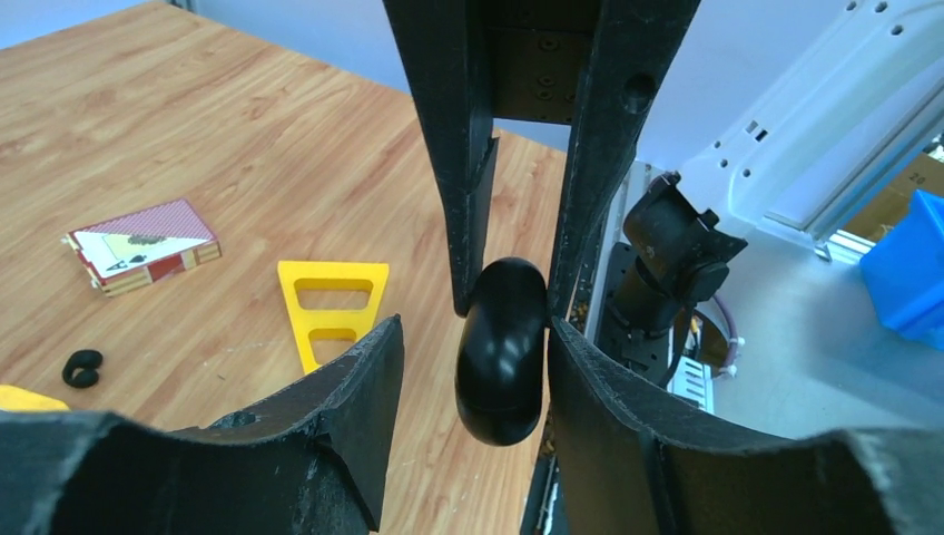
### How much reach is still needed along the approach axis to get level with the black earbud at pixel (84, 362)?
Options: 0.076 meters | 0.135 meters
0.076 meters

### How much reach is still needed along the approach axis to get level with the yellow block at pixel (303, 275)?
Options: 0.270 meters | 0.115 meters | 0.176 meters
0.176 meters

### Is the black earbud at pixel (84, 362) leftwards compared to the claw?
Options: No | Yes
Yes

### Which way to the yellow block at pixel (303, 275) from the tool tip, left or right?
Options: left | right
left

